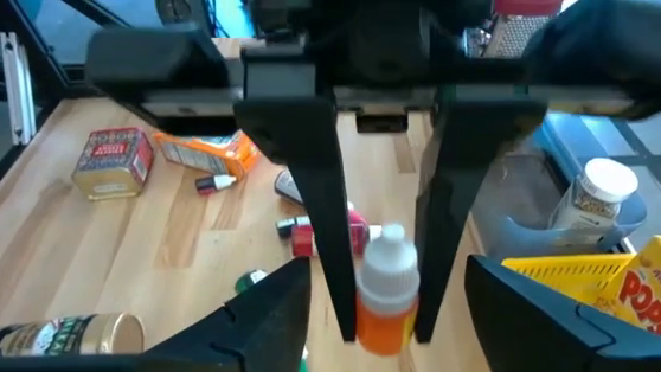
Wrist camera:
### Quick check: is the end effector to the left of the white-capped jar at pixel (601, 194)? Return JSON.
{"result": true}

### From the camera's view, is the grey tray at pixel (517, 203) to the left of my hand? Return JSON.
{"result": false}

